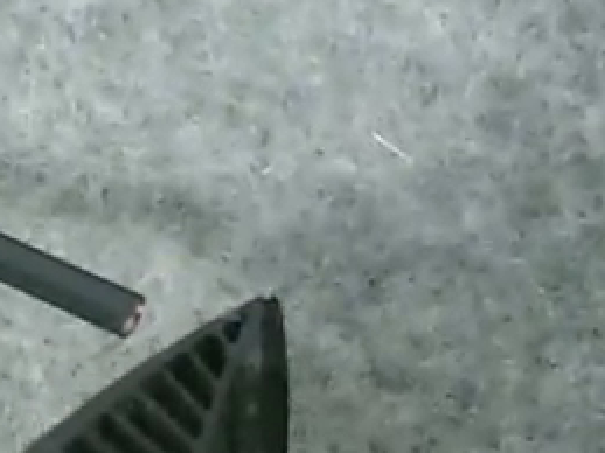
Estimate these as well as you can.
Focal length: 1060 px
Question: Find out if the point at (283,12) is farther than 300 millimeters from the camera
Write 1 for yes and 0 for no.
Answer: 0

Question: Work out how far the point at (484,318) is from the camera's viewpoint.
Answer: I'd say 160 millimeters.

Question: Find the real distance, not the image one, between the point at (484,318) and the point at (283,12).
Answer: About 55 millimeters.

